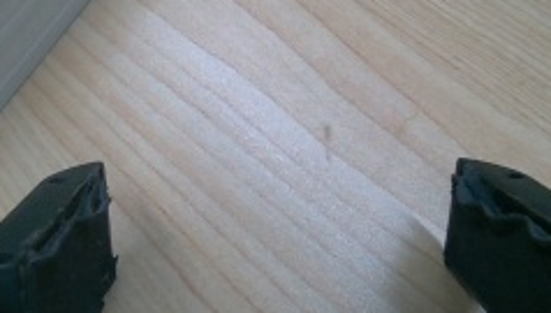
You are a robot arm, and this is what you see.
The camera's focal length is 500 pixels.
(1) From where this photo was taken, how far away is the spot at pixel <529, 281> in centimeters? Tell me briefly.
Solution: It's about 7.3 centimeters away.
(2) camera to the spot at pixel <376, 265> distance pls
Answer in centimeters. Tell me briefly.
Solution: The camera is 10.7 centimeters from the spot at pixel <376, 265>.
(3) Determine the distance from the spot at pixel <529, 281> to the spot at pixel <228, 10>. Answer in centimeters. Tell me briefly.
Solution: Roughly 10.1 centimeters in a straight line.
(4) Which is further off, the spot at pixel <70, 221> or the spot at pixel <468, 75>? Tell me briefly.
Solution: The spot at pixel <468, 75> is the farther one.
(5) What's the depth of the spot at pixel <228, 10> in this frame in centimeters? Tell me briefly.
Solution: About 14.0 centimeters from the camera.
